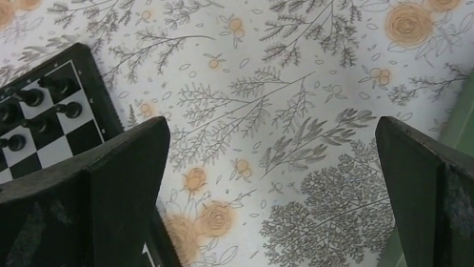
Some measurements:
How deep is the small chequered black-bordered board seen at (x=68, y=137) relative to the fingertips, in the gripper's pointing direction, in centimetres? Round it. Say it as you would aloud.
Ten centimetres
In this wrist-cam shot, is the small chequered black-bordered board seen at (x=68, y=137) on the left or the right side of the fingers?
Left
